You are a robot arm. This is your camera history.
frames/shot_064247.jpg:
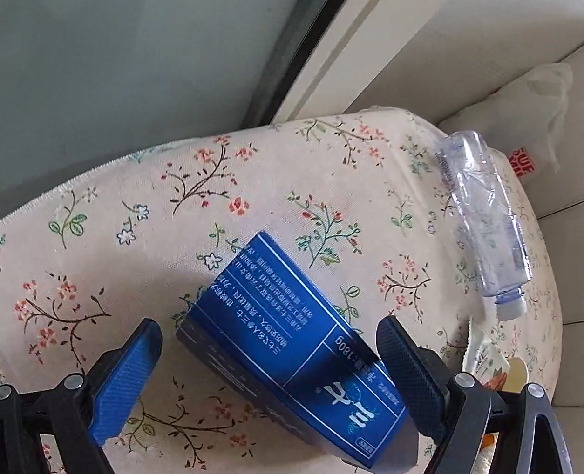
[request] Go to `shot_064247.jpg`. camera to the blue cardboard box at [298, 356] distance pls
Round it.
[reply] 10 centimetres
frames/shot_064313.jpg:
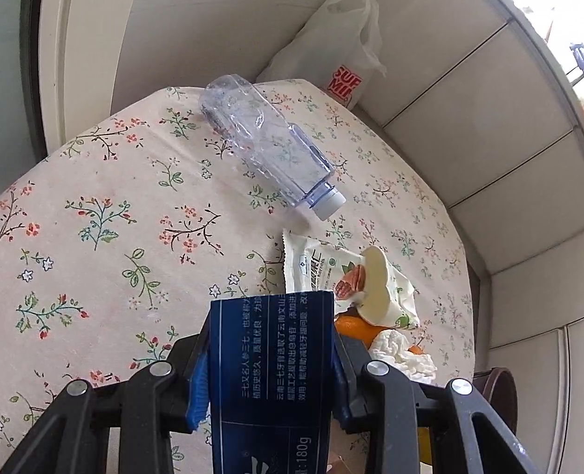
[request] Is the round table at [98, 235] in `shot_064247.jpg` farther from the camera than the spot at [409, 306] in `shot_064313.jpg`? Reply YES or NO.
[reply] NO
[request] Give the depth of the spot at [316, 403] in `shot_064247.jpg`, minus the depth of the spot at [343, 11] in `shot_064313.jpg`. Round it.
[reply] -47 centimetres
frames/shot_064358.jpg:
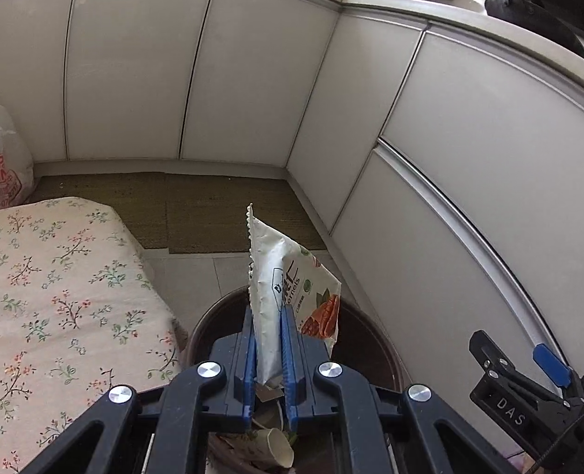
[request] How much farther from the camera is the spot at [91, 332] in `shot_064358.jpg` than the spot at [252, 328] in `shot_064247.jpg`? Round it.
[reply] 16 centimetres
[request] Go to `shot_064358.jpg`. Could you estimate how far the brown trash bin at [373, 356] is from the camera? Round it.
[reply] 35 centimetres
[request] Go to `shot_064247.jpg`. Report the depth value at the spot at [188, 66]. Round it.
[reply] 14 centimetres
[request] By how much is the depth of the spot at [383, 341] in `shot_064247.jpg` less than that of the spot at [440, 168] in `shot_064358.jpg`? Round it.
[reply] 39 centimetres
